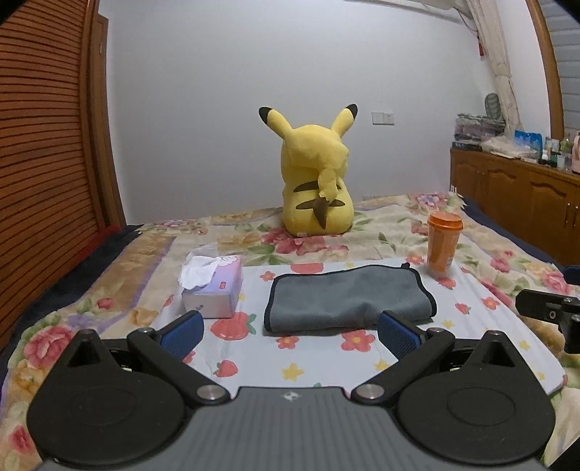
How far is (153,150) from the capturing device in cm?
161.2

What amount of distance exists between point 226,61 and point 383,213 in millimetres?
1430

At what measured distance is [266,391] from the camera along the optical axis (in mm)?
61

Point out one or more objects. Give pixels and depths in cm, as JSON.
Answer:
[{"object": "orange cup", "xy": [443, 241], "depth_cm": 49.6}, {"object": "wooden cabinet", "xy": [515, 184], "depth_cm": 112.7}, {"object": "floral bedspread", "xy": [381, 232], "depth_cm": 83.8}, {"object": "tissue box", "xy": [214, 286], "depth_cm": 45.3}, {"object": "yellow plush", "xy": [317, 174], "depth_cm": 79.0}, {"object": "towel", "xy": [348, 299], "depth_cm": 45.5}]

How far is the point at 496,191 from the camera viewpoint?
131.8 cm

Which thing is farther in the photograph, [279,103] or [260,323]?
[279,103]

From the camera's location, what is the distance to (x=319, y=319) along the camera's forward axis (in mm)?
413

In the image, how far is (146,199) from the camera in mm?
1747

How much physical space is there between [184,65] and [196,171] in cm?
78.3

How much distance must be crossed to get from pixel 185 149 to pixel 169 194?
348 mm

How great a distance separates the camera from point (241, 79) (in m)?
1.489

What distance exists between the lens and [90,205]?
0.739 metres

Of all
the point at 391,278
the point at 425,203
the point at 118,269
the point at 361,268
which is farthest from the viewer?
the point at 425,203

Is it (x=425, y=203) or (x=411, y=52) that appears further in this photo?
(x=411, y=52)

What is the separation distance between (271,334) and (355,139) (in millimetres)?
1642

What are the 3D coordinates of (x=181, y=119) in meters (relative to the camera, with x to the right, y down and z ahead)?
(-0.749, -0.887, 1.550)

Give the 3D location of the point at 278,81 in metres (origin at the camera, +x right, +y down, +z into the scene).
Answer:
(-0.094, -1.110, 1.516)

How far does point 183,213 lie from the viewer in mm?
1818
